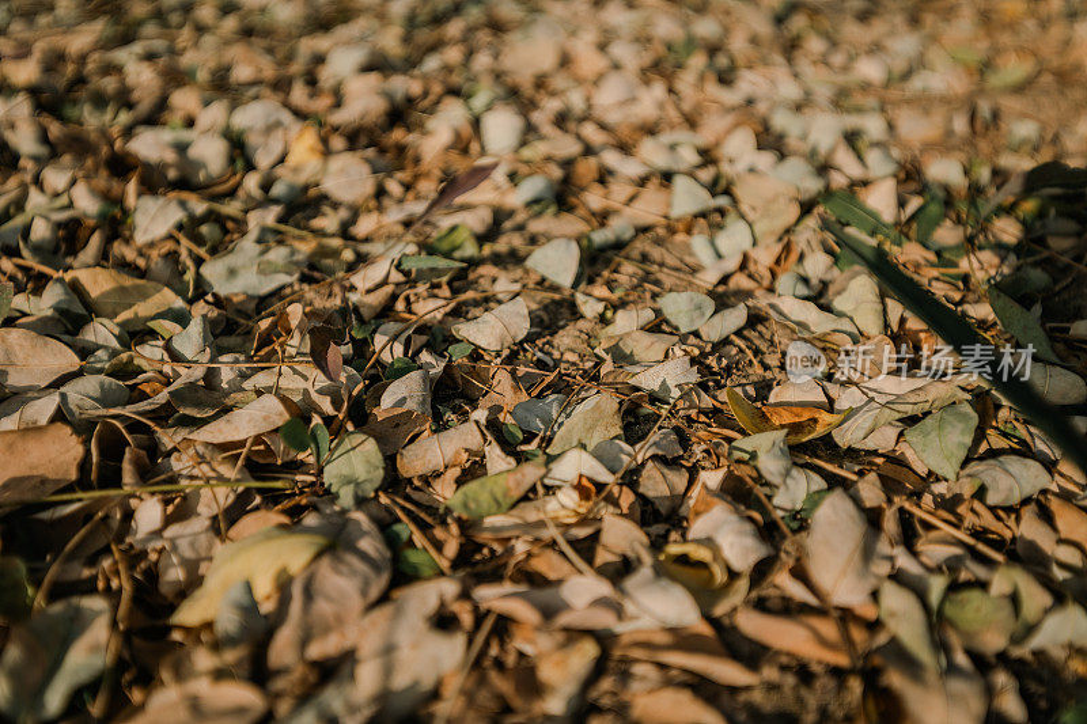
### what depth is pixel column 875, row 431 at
32.2 centimeters

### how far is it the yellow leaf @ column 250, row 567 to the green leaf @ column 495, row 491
9.0 centimeters

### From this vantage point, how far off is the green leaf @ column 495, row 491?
28.9 centimeters

